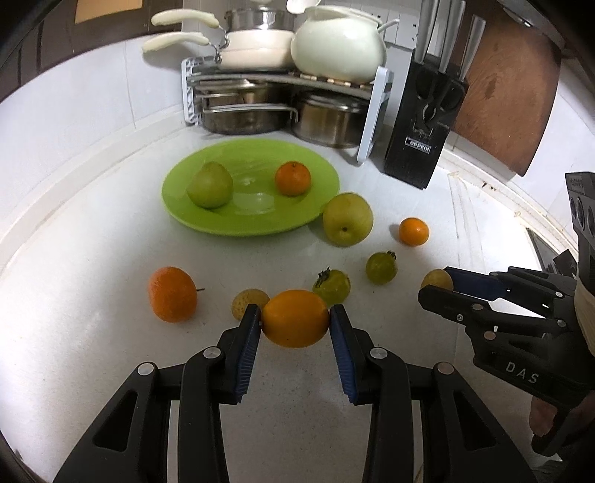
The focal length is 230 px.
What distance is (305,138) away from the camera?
0.395 meters

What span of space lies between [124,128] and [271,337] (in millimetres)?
479

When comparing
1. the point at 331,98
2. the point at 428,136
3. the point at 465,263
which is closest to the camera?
the point at 465,263

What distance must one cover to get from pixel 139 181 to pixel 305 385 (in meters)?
0.351

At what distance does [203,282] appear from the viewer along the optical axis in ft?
0.604

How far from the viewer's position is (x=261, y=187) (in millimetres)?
274

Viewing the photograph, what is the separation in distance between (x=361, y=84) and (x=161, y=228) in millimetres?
355

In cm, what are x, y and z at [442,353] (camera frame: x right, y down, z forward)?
(12.9, 8.9, 15.5)

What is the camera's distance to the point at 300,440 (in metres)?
0.111

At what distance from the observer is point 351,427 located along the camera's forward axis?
4.65 inches

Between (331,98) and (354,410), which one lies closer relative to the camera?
(354,410)

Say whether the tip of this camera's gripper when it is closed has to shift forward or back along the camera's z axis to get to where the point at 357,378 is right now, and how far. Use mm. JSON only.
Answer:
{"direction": "back", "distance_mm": 64}

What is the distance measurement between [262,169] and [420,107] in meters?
0.252

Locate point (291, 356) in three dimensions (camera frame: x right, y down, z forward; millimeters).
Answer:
(-2, 74, 152)

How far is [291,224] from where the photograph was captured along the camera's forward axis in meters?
0.213

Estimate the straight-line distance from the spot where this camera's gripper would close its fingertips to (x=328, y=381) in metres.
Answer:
0.062

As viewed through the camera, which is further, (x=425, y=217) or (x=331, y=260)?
(x=425, y=217)

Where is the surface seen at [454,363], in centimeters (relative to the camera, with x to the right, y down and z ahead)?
(14.1, 9.8, 14.8)

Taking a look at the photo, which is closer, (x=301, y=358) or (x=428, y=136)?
(x=301, y=358)

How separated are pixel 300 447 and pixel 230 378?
9.7cm

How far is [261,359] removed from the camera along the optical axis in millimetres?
148

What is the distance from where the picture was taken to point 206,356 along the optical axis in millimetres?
73

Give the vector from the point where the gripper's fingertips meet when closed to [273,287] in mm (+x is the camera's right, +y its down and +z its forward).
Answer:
(-18, -5, 58)

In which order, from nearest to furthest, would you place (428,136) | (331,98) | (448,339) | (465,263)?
(448,339) → (465,263) → (428,136) → (331,98)

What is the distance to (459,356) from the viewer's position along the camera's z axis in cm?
15.3

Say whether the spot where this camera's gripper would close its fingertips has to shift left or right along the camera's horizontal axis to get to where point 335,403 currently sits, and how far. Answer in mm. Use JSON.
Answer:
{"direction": "right", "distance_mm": 28}

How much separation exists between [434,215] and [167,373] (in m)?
0.351
